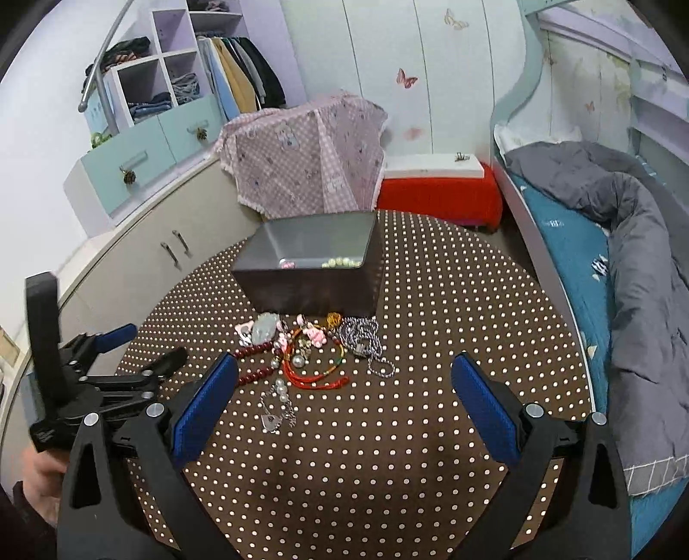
I'm wondering how far the point at (545,254) is from the point at (511,182). (Unit: centimeters) -> 52.3 cm
Can you tell me which is farther away, the point at (545,254) or the point at (284,370)? -> the point at (545,254)
Let me know the depth of the point at (226,443). (Unit: centimeters) -> 18.8 cm
